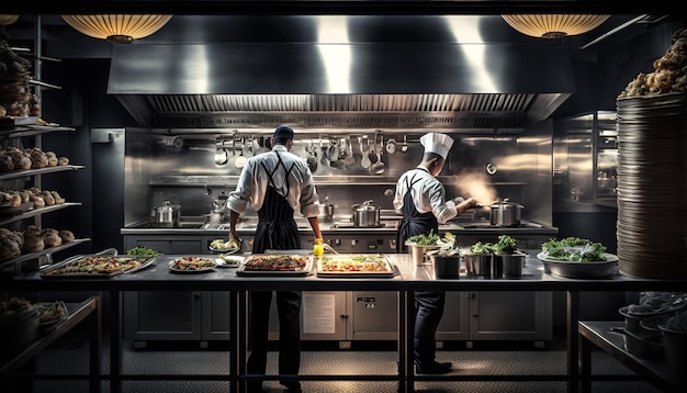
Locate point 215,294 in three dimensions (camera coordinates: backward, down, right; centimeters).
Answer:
(-581, 94, -123)

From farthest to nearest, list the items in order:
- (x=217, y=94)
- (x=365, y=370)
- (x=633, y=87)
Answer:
(x=217, y=94) > (x=365, y=370) > (x=633, y=87)

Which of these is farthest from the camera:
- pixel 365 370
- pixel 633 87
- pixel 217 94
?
pixel 217 94

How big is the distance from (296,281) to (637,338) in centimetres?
188

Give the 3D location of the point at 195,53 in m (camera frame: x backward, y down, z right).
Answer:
(-6.13, -1.45, -1.50)

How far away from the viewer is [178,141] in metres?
6.82

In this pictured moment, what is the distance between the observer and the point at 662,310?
3318 mm

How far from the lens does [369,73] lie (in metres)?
6.10

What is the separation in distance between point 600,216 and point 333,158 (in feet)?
9.89

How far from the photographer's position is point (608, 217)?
21.8 ft

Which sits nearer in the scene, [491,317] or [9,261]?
[9,261]

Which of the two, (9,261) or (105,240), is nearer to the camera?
(9,261)

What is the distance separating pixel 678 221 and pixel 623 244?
0.33 meters

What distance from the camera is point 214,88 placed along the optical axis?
6098 millimetres

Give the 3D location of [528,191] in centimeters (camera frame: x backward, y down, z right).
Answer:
(-689, -6, 211)

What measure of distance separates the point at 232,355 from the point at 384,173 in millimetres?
3663

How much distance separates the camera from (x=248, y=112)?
6723 mm

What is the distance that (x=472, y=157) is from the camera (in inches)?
276

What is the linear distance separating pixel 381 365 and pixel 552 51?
354cm

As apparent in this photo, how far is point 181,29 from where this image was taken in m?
6.04

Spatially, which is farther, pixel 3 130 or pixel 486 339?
pixel 486 339

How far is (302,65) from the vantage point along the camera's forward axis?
240 inches

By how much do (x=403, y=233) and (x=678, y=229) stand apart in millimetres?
2513
